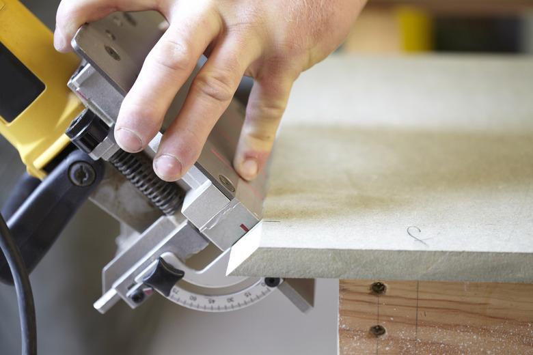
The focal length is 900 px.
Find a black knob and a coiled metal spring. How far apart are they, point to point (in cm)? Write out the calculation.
Black knob: pixel (163, 277), depth: about 51.1 cm
Coiled metal spring: pixel (148, 181), depth: about 52.5 cm
Gap in the image plane: about 5.5 cm
Depth gap = 52.5 - 51.1 = 1.4 cm
Distance = sqrt(gap in the image plane^2 + depth gap^2) = sqrt(5.5^2 + 1.4^2) = 5.7 cm
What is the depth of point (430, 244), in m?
0.463
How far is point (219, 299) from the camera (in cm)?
52.5
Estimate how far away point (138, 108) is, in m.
0.463
